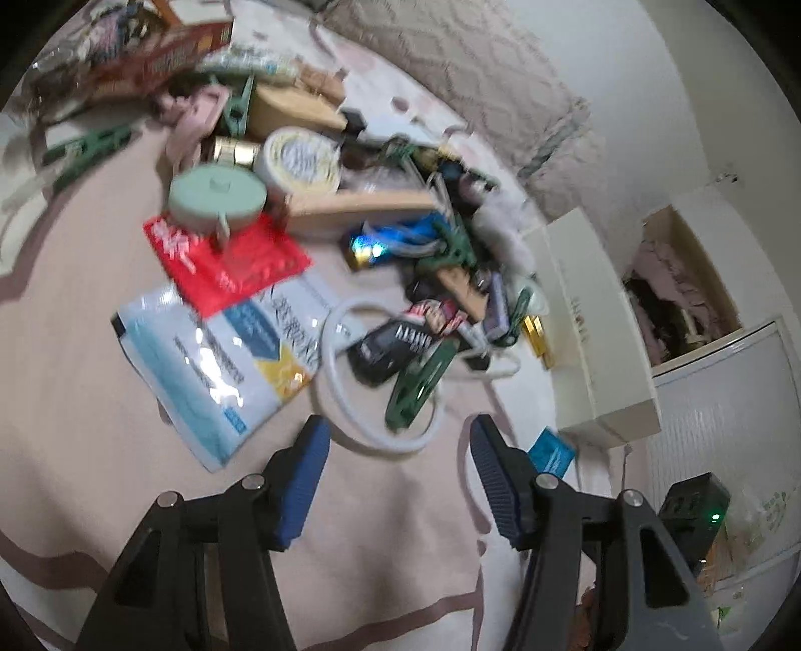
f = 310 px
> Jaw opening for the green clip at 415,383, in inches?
0.8
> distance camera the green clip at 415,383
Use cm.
15.1
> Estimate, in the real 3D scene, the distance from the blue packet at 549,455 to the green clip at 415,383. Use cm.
12.3
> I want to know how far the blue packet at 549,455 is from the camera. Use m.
0.191
